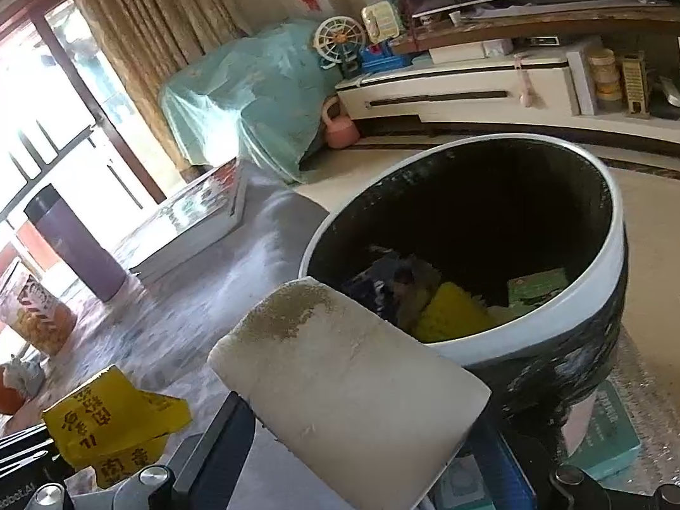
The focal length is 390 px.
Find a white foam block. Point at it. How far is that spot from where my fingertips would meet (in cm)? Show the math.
Where the fingertips would meet: at (359, 403), depth ≈ 12.9 cm
White foam block: at (376, 411), depth ≈ 8.7 cm
Forward = object depth − fingertip depth = 8.7 − 12.9 = -4.2 cm
Right of the fingertips ≈ 0.3 cm
Down from the fingertips ≈ -1.0 cm
Total distance = √(forward² + right² + down²) = √((-4.2)² + 0.3² + (-1.0)²) = 4.3 cm
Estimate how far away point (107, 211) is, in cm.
279.5
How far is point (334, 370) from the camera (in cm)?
9.6
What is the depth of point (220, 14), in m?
1.911
